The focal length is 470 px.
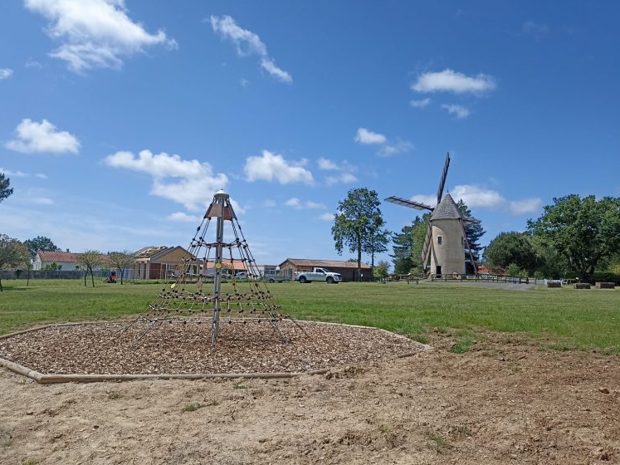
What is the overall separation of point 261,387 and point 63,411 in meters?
2.17

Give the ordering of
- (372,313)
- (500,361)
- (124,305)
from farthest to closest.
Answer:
1. (124,305)
2. (372,313)
3. (500,361)

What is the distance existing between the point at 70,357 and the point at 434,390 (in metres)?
5.41

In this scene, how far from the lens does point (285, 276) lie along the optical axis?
70030 millimetres

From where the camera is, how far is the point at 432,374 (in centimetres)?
649

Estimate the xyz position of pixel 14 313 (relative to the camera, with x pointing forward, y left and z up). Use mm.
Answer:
(13379, 8380, -2299)

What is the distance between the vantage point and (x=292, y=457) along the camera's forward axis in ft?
12.5

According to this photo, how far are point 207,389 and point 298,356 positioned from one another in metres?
2.02

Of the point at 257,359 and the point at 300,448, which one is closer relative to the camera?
the point at 300,448

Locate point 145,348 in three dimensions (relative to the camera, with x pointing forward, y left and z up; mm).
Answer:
(7810, 2727, -1924)

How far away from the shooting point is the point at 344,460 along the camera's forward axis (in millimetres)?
3763

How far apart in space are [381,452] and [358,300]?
654 inches

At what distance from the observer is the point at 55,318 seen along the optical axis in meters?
12.1

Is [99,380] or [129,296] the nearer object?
[99,380]

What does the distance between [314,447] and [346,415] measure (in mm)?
863

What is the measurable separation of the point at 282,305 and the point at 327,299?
14.5 feet

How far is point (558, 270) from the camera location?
236ft

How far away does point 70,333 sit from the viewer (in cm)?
960

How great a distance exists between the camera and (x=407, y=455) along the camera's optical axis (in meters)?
3.83

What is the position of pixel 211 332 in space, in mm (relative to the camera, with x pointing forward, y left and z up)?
(9422, 1979, -2007)

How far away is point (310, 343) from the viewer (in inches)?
336

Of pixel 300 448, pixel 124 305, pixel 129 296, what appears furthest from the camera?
pixel 129 296

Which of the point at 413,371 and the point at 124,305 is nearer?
the point at 413,371
